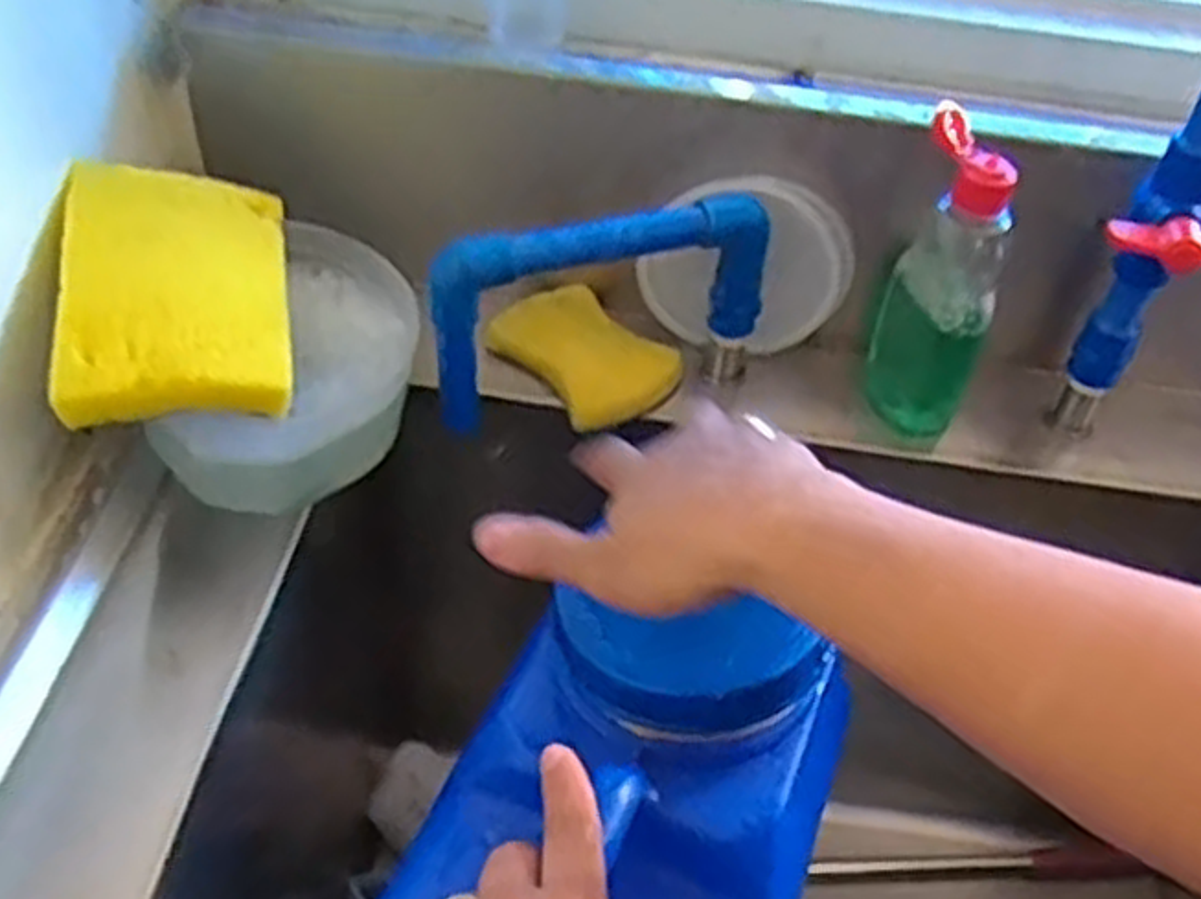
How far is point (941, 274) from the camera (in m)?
0.621
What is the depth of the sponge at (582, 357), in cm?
68.7
